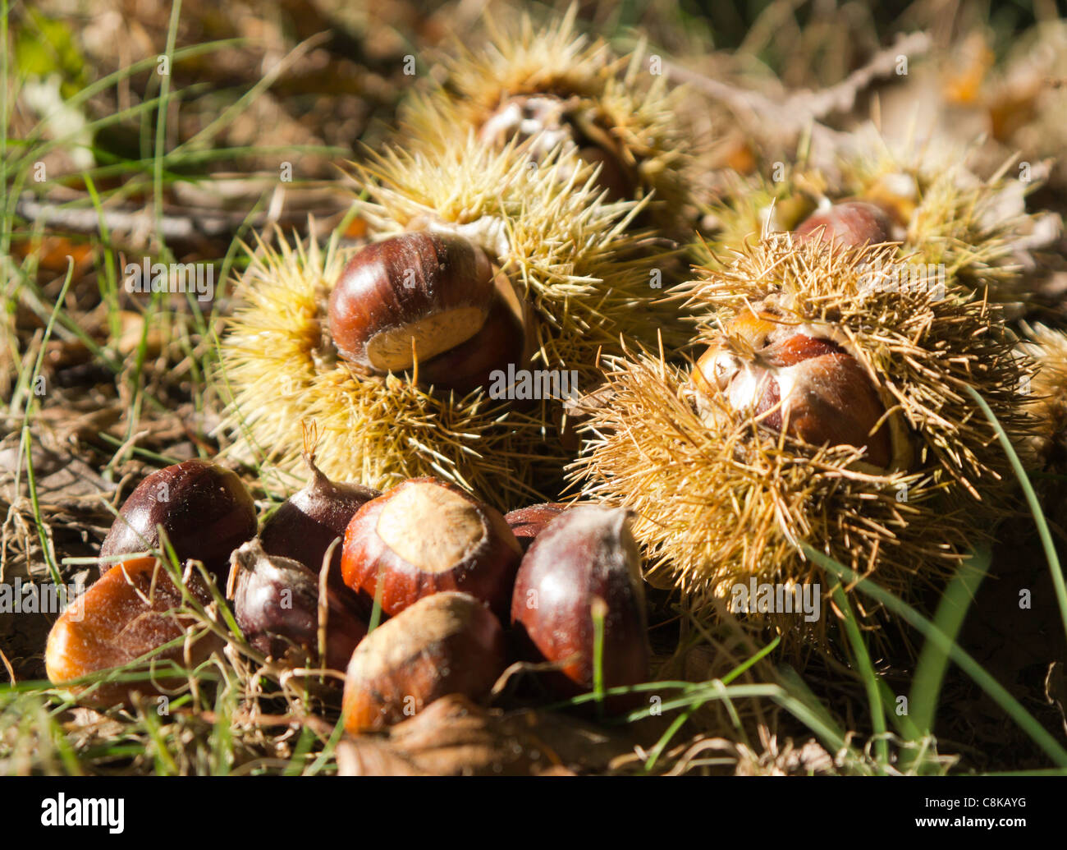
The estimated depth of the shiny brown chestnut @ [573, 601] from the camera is 20 cm.
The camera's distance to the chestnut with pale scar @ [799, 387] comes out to 21 cm.
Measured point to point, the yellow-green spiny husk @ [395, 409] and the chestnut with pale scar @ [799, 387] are 8 cm apart.
